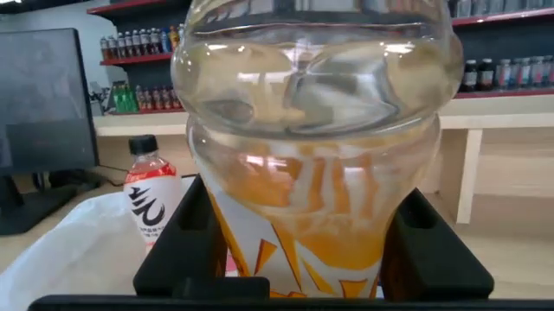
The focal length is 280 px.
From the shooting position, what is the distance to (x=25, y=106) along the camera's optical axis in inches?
22.54

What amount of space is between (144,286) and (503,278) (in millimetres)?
439

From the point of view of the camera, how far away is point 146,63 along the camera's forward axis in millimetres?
2268

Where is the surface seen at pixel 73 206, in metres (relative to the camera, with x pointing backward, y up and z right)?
(-0.659, -0.120, -0.470)

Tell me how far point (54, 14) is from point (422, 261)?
305.8 centimetres

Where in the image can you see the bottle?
[320, 130]

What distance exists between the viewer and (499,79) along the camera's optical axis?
160.5 cm

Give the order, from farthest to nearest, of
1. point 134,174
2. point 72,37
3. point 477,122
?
point 72,37
point 477,122
point 134,174

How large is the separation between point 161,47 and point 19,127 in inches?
69.90

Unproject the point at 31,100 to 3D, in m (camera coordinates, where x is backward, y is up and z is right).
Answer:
(-0.571, 0.109, -0.492)

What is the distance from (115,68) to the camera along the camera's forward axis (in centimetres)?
232.2

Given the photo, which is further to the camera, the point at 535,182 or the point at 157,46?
the point at 157,46

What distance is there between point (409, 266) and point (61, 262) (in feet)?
1.281

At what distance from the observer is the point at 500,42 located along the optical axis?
1.694 metres

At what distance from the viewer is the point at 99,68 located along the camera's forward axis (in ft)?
7.672

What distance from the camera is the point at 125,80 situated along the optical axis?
235.5cm

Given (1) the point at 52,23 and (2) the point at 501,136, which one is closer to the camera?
(2) the point at 501,136

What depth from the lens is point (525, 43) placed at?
1667 millimetres
